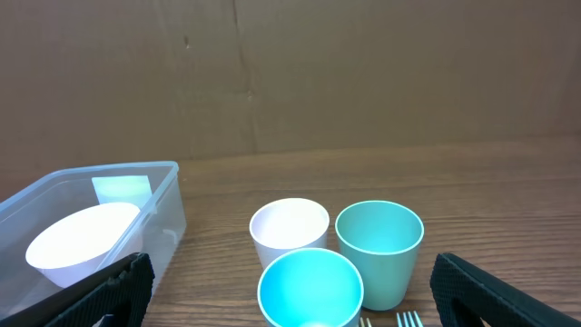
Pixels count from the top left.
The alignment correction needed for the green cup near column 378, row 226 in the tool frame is 4 inches to the right and 5 inches down.
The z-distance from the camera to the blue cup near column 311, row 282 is 10 inches.
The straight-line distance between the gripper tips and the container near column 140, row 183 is 15 inches.
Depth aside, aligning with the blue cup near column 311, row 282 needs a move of 1 inch to the right and 5 inches down.
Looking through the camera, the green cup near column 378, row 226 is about 12 inches away.
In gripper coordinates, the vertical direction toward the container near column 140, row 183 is down.
